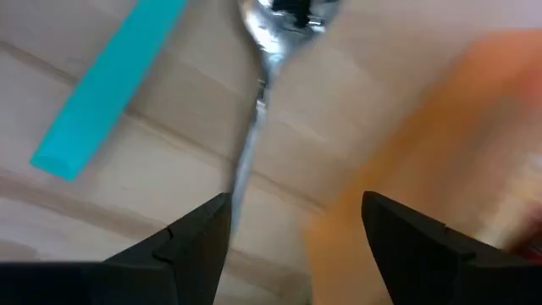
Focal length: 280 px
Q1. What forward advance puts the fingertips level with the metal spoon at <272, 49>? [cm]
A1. 4 cm

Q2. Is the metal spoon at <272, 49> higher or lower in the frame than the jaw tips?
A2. higher

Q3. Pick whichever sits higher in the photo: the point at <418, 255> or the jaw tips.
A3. the jaw tips

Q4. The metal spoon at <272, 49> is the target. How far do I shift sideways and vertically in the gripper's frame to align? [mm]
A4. left by 11 mm, then up by 58 mm

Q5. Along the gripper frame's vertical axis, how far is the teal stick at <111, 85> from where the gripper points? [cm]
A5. up by 4 cm

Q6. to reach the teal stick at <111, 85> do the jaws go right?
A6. no

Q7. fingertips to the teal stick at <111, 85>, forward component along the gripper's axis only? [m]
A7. 0.02 m

